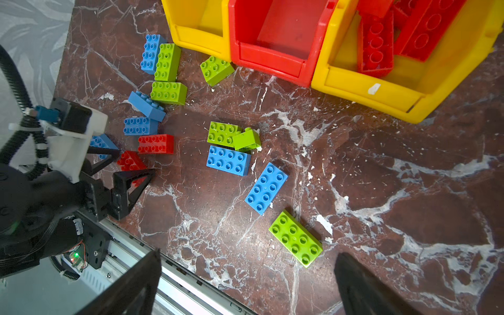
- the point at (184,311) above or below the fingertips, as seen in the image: below
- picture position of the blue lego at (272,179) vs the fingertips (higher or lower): higher
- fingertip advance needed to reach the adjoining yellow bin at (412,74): 0.164 metres
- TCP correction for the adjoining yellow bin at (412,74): right 0.199 metres, then up 0.076 metres
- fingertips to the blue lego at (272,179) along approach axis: 0.144 metres
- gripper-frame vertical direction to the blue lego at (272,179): down
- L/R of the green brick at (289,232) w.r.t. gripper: right
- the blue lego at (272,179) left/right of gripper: right
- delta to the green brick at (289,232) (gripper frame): right 0.059 metres, then down 0.095 metres, then forward 0.102 metres
